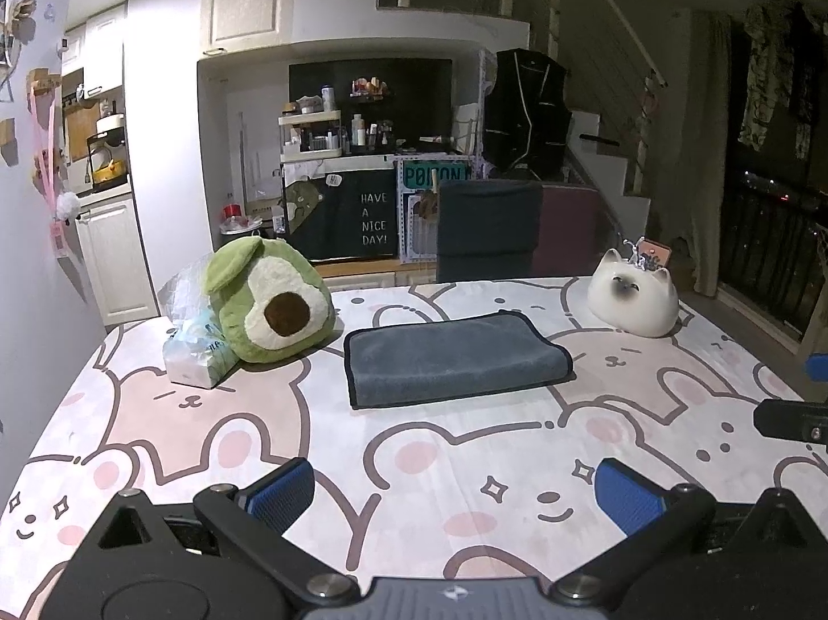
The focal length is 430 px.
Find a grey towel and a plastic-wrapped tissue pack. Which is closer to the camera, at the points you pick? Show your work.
Grey towel: pixel (488, 354), depth ≈ 60.1 cm
Plastic-wrapped tissue pack: pixel (197, 351), depth ≈ 50.3 cm
Depths: 50.3 < 60.1
Answer: plastic-wrapped tissue pack
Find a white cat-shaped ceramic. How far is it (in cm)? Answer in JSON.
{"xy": [637, 300], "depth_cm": 67.1}
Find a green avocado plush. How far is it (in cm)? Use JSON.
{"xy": [270, 300], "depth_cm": 55.5}
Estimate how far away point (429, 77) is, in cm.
210.5
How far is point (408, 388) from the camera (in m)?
0.519
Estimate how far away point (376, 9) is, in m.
1.477
